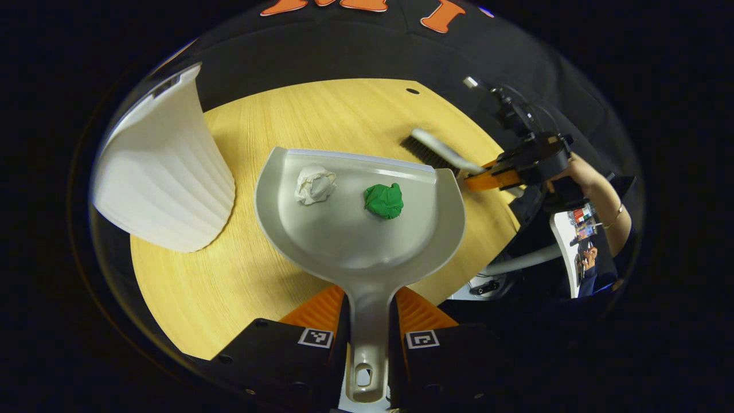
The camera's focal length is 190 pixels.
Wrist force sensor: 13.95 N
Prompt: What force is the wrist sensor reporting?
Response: The wrist force sensor reads 13.95 N.

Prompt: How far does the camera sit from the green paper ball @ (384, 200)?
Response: Approx. 0.171 meters

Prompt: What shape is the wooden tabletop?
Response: The tabletop looks rounded, with curved edges.

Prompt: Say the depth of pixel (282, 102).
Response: Approx. 0.354 meters

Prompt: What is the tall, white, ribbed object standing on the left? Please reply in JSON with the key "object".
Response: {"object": "waste bin"}

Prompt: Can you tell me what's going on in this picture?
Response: A gripper holds a pale dustpan with two crumpled scraps in it over a wooden table, while another gripper holds a brush beside a white bin.

